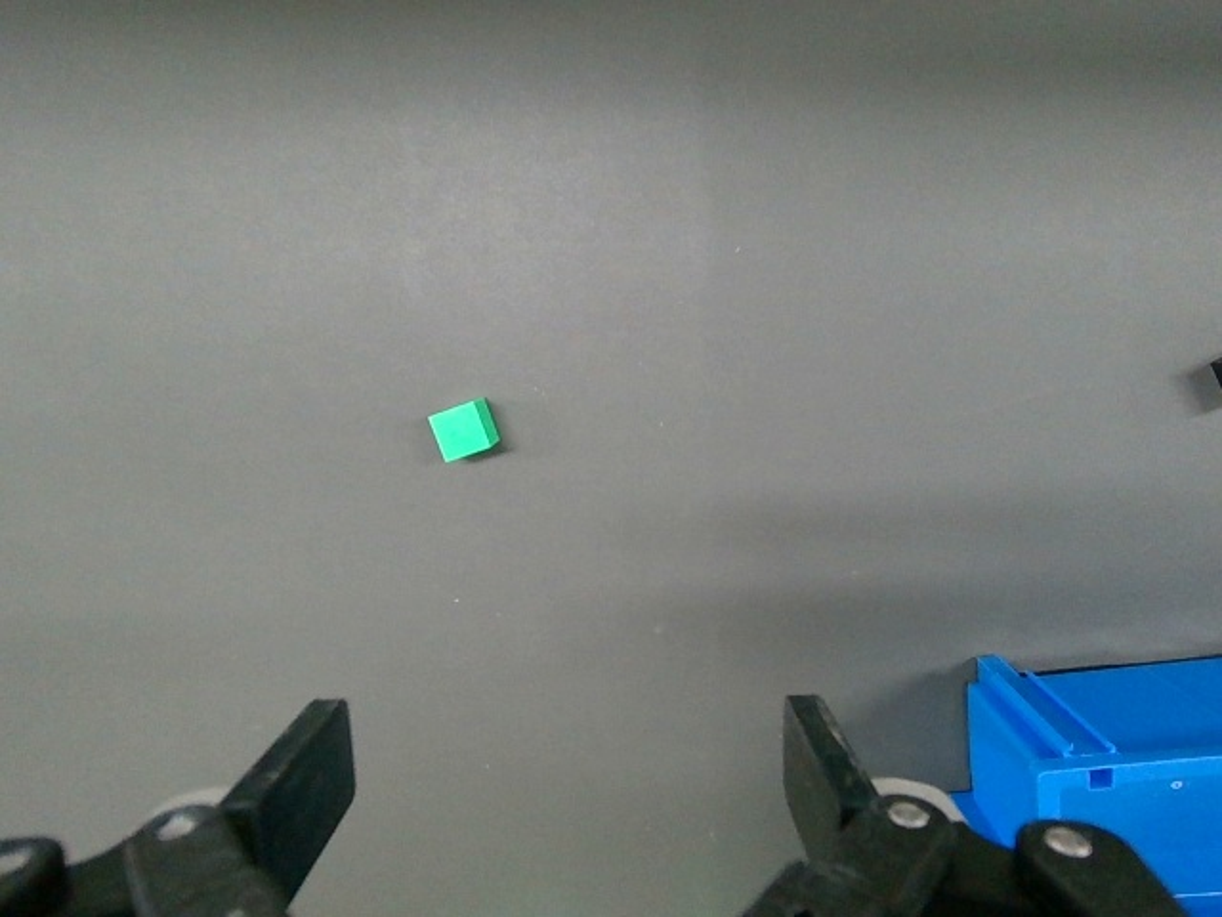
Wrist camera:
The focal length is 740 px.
Quick one: is the green cube under 10 cm wide? Answer in JSON. Answer: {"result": true}
I'd like the distance from the camera to the green cube. (in cm) Answer in JSON. Answer: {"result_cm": 52.6}
